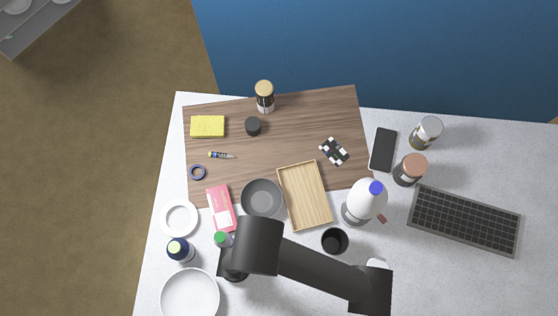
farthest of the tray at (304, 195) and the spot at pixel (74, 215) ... the spot at pixel (74, 215)
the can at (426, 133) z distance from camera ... 3.8 feet
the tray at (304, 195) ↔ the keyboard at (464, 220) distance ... 1.5 feet
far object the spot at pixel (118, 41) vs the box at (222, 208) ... the spot at pixel (118, 41)
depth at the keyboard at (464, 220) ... 3.9 feet
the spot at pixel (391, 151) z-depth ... 4.2 feet
